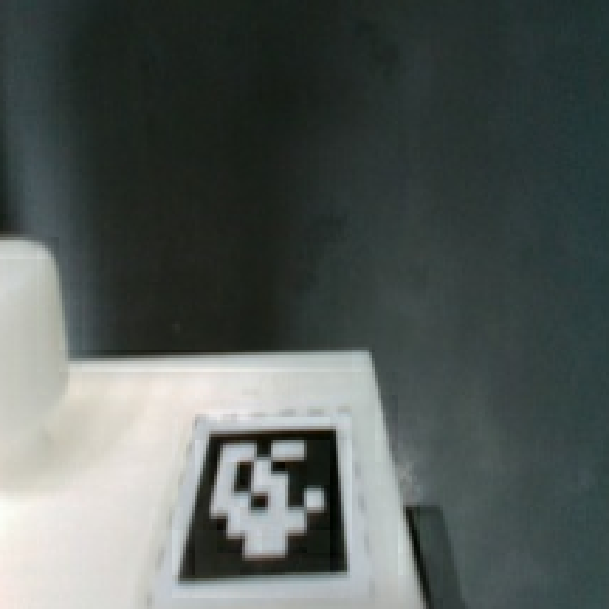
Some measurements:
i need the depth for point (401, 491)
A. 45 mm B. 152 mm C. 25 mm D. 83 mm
B.
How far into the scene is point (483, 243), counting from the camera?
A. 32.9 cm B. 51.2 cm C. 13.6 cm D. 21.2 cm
C.
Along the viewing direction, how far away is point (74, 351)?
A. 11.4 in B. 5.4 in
B.
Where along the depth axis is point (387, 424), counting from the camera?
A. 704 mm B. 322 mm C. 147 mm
C.
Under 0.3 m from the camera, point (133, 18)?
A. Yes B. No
A.
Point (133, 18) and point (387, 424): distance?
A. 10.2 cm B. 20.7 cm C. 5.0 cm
A.
